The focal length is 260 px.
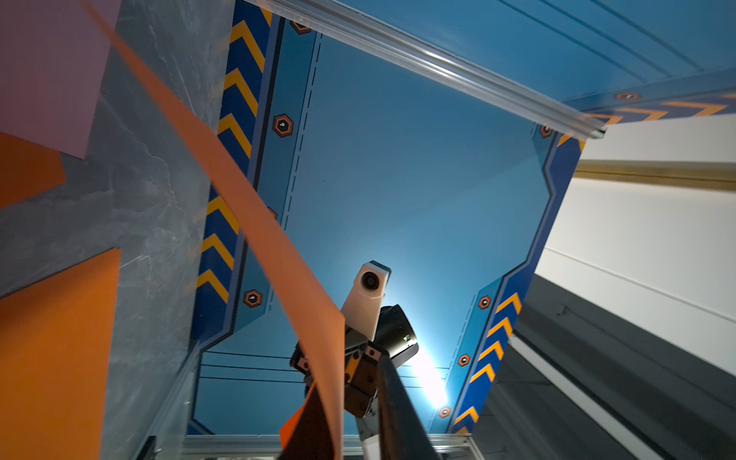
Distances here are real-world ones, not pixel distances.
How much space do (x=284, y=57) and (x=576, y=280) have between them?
2.170 metres

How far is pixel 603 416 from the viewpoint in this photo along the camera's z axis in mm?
1558

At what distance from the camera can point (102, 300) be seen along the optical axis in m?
0.239

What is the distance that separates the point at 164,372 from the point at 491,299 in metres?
0.831

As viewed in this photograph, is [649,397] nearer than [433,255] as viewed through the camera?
No

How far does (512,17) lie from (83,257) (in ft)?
2.026

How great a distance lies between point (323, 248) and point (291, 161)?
210 mm

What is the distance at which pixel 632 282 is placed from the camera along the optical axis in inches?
58.66

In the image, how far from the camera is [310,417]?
0.067 m

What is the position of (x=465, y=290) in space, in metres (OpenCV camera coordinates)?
(0.319, 0.182, 0.774)

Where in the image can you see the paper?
[255,223]

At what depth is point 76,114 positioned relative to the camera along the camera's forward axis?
0.176 metres

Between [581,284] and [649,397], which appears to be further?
[649,397]

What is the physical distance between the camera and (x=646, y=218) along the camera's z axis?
1447 mm

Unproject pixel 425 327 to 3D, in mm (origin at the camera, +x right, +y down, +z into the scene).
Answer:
(196, 285, 773)

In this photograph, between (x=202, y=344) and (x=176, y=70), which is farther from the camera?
(x=202, y=344)

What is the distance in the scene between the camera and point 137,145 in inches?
9.79

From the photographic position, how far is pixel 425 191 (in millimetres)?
670
